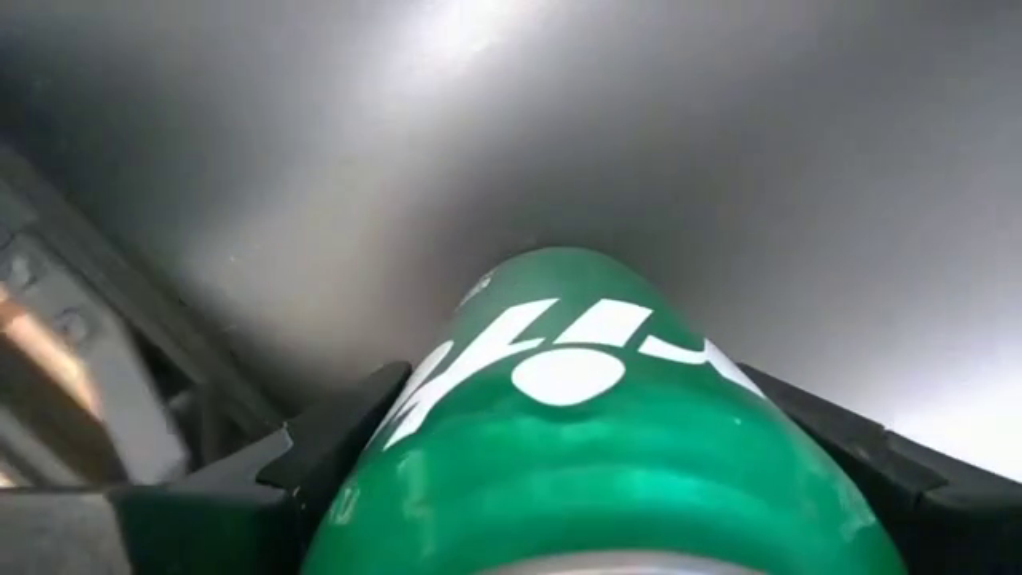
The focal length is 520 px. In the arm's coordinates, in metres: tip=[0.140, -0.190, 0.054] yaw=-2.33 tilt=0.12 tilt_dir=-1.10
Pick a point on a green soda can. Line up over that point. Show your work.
Green soda can: pixel (577, 432)
Going straight down, the gripper lands at: (541, 308)
Error right in the picture ≈ -0.005 m (as if seen from straight overhead; perspective puts the point's pixel right of the landing spot)
Error up in the picture ≈ 0.017 m (as if seen from straight overhead; perspective puts the point's pixel below the landing spot)
Picture right, in the arm's axes = (cos(yaw), sin(yaw)) = (cos(-2.33), sin(-2.33)) = (-0.688, -0.725)
Picture up, in the arm's axes = (-sin(yaw), cos(yaw)) = (0.725, -0.688)
Move = error right · picture right + error up · picture up = -0.005 · (-0.688, -0.725) + 0.017 · (0.725, -0.688) = (0.016, -0.008) m
Goal = tip + move = (0.140, -0.190) + (0.016, -0.008) = (0.156, -0.198) m
Distance to move = √(0.016² + (-0.008)²) = 0.018 m
Already lined up (within 0.02 m)? 0.018 < 0.02, so yes
